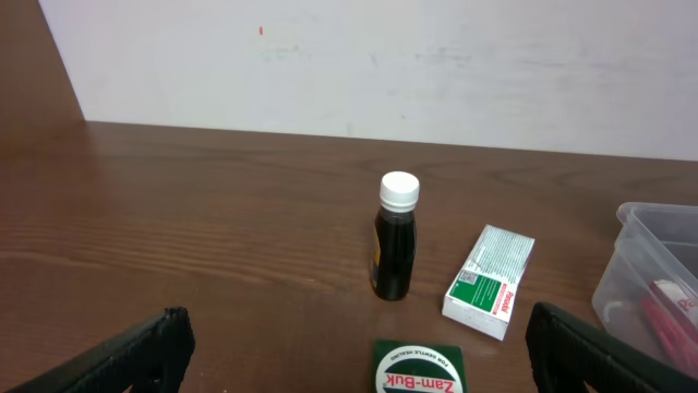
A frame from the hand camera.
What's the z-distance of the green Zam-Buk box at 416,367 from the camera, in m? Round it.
Around 0.24m.

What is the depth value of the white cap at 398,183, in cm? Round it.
It's about 27cm away.

